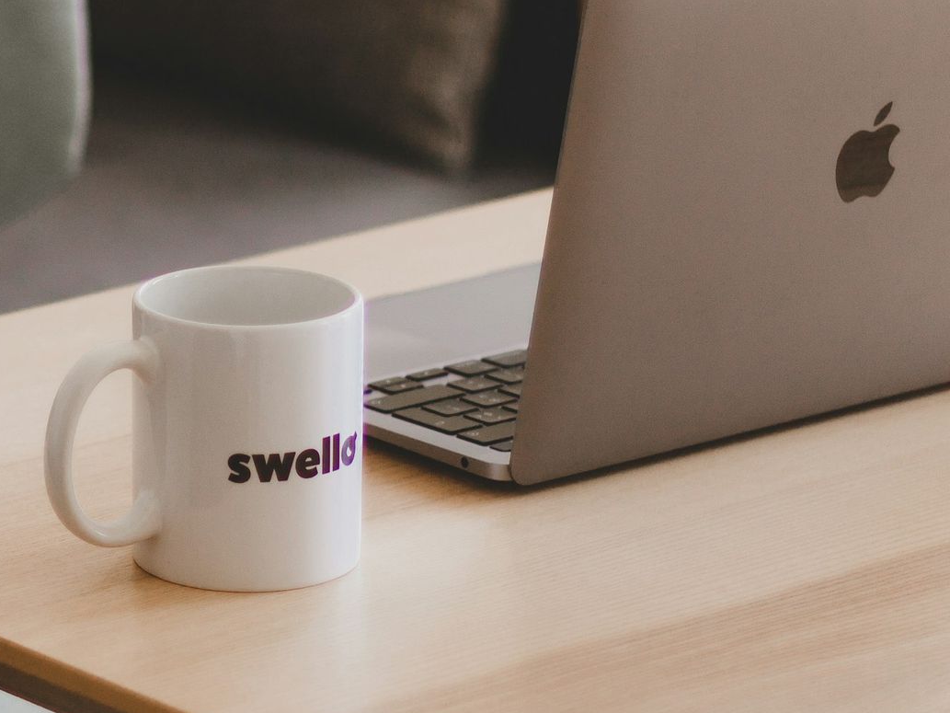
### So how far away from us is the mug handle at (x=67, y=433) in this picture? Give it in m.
1.14

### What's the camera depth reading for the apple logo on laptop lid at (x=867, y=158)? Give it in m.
1.22

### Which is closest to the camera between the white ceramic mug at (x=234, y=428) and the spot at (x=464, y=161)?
white ceramic mug at (x=234, y=428)

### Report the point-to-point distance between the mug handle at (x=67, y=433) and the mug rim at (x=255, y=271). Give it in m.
0.11

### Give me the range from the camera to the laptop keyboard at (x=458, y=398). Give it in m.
1.29

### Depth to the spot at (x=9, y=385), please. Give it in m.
1.34

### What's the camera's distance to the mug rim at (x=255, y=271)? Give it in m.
1.21

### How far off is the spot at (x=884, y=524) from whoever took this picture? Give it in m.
1.18

